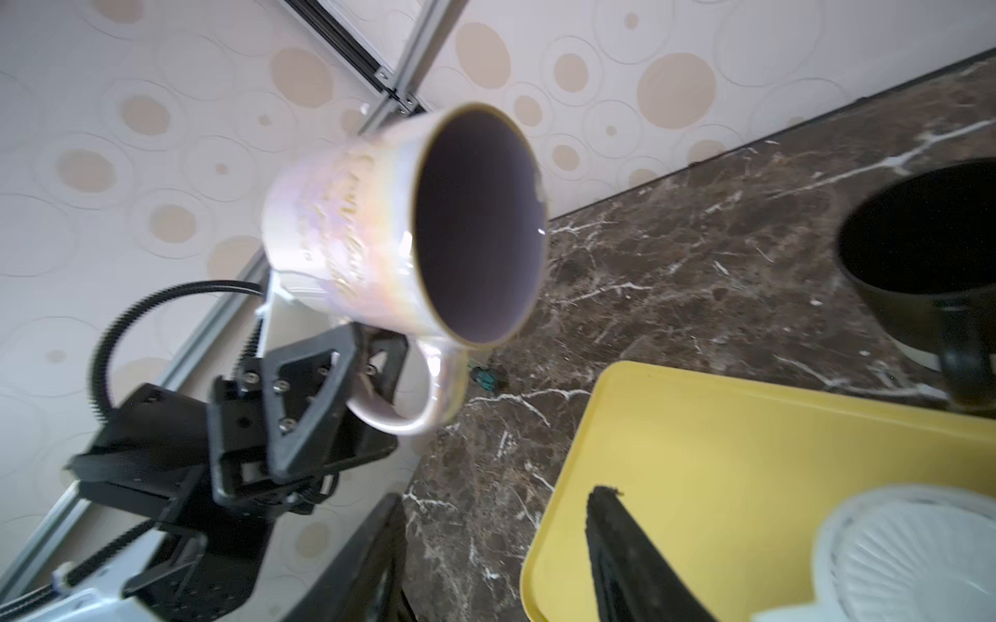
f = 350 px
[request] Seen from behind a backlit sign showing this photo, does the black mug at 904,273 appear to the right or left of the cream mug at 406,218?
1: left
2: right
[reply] 1
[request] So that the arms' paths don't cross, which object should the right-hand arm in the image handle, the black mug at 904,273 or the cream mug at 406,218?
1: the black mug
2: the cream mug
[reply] 1
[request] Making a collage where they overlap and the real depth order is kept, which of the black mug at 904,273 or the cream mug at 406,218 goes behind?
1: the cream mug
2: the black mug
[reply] 2
